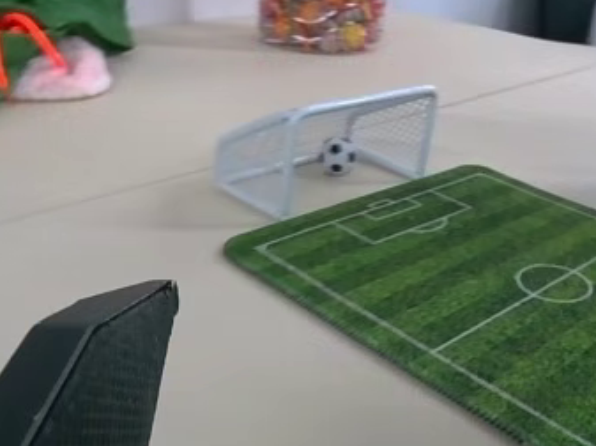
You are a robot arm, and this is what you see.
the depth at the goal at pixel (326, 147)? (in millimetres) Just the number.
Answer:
406
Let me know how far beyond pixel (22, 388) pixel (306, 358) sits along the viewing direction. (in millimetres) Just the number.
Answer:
178
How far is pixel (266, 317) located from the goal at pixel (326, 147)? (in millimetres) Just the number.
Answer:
160
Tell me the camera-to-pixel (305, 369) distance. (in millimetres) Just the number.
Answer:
240
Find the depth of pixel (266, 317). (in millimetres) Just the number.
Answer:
269
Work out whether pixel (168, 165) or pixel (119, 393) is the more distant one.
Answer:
pixel (168, 165)
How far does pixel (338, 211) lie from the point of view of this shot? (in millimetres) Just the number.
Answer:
356
